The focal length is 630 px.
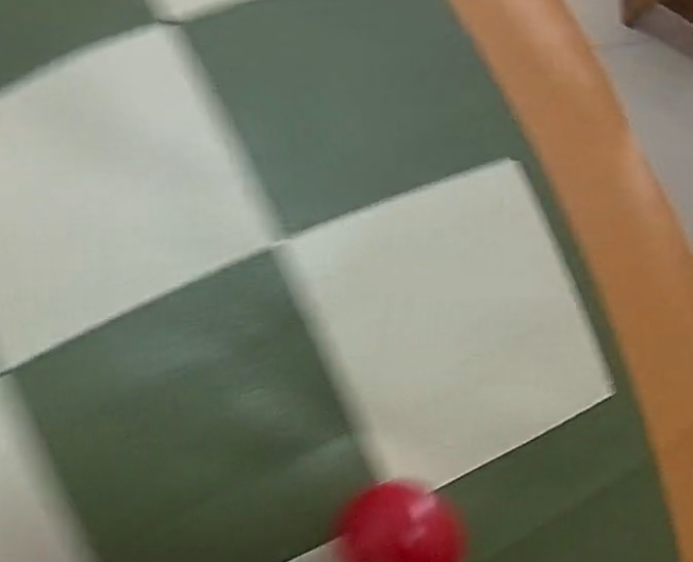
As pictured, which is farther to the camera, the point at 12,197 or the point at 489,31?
the point at 489,31

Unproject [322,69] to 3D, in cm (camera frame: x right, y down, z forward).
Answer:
(-0.6, -6.2, 17.5)

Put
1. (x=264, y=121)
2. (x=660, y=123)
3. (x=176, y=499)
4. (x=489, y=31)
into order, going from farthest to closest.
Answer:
(x=660, y=123)
(x=489, y=31)
(x=264, y=121)
(x=176, y=499)

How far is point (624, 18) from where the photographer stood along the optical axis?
1.155m

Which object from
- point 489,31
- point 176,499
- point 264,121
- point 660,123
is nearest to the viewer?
point 176,499

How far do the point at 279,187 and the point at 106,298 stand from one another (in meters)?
0.053

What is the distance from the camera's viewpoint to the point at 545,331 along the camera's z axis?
0.571 feet

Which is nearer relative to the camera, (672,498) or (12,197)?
(12,197)

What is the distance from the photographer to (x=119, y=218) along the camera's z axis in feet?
0.508

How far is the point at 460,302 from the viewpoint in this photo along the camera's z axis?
0.170 metres

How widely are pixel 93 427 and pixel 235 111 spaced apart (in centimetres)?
9.1

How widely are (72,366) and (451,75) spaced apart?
13.5cm

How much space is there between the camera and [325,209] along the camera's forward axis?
0.546 ft

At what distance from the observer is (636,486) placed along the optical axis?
0.173 metres

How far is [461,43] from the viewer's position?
186mm

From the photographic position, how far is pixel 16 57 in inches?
6.21

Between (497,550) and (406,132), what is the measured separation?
11.9 centimetres

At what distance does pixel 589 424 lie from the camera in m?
0.172

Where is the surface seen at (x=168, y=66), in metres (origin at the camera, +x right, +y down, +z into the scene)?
(-0.047, -0.062, 0.166)

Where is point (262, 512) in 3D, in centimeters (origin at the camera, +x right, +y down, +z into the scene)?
(-2.1, 5.7, 14.8)

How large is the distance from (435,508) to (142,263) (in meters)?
0.094

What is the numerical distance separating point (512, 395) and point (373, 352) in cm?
4.2

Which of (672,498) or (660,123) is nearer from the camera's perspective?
(672,498)
